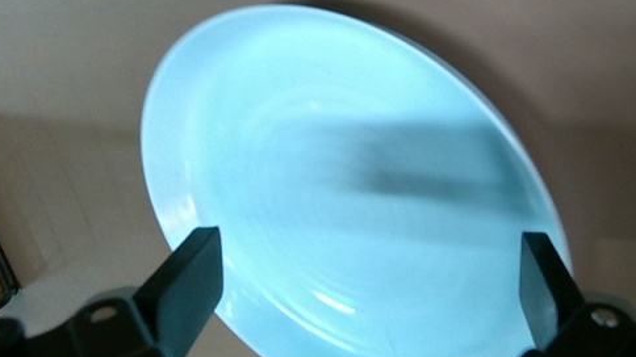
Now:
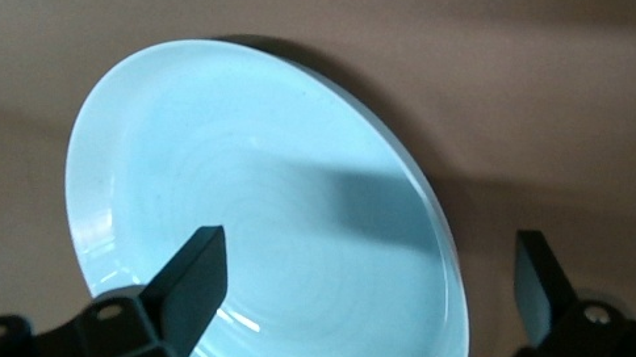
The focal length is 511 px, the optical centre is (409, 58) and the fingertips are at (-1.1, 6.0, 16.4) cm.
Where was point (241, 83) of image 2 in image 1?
[291, 48]
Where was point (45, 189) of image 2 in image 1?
[129, 190]
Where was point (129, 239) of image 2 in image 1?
[213, 222]
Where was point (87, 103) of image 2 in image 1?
[149, 96]
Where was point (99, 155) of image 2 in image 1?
[170, 145]
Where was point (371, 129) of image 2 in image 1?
[432, 70]
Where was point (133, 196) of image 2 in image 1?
[209, 179]
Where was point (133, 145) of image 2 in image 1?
[200, 130]
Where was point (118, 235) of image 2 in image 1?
[203, 219]
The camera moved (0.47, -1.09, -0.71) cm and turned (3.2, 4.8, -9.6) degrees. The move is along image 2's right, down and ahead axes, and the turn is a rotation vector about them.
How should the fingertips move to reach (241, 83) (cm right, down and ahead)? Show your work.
In image 1: (291, 48)
Lens distortion: small
Corrected for the turn = (291, 48) rotated by (-3.2, -4.8, 9.6) degrees = (246, 53)
Shift in y = 53 − 83 = -30 px
Pixels from centre = 53 − 58 = -5 px
Depth = (focal length × move down − pixels from centre × move ahead) / shift = (511 × (-1.09) − (-5) × (-0.71)) / (-30) = (-556.99 − 3.55) / (-30) = -560.54 / (-30) = 18.7 cm
Right of the camera = (x − centre x) × depth / focal length = (241 − 409) × 18.7 / 511 = -6.1 cm
Down from the camera = (y − centre y) × depth / focal length = (83 − 58) × 18.7 / 511 = 0.9 cm
From the fingertips = (right, down, depth) − fingertips = (-6.1, 0.9, 18.7) − (-1.1, 6.0, 16.4) = (-5.0, -5.1, 2.3) cm
If I closed now, would that point be between the fingertips? no
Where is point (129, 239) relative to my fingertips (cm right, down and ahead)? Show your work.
In image 1: (213, 222)
Lens distortion: small
Corrected for the turn = (213, 222) rotated by (-3.2, -4.8, 9.6) degrees = (129, 220)
Shift in y = 220 − 239 = -19 px
Pixels from centre = 220 − 58 = 162 px
Depth = (focal length × move down − pixels from centre × move ahead) / shift = (511 × (-1.09) − 162 × (-0.71)) / (-19) = (-556.99 − (-115.02)) / (-19) = -441.97 / (-19) = 23.3 cm
Right of the camera ≈ -12.9 cm
Down from the camera ≈ 8.4 cm
From the fingertips = (right, down, depth) − fingertips = (-12.9, 8.4, 23.3) − (-1.1, 6.0, 16.4) = (-11.8, 2.4, 6.9) cm
If I closed now, would that point be between the fingertips? no
